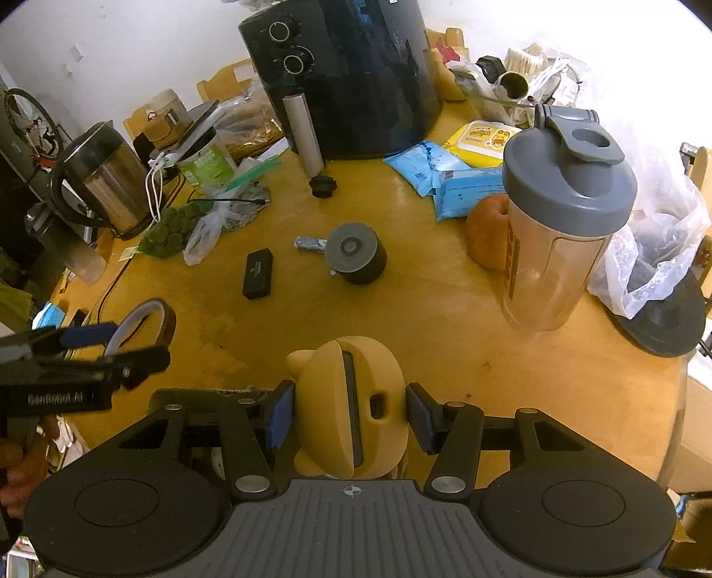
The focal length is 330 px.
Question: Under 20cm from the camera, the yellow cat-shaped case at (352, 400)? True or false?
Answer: true

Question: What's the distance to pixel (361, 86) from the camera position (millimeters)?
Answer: 380mm

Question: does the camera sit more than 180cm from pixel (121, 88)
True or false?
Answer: false

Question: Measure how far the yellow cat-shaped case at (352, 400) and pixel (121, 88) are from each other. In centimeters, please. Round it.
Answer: 160cm

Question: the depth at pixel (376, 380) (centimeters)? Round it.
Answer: 12cm

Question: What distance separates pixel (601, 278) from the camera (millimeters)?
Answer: 247mm

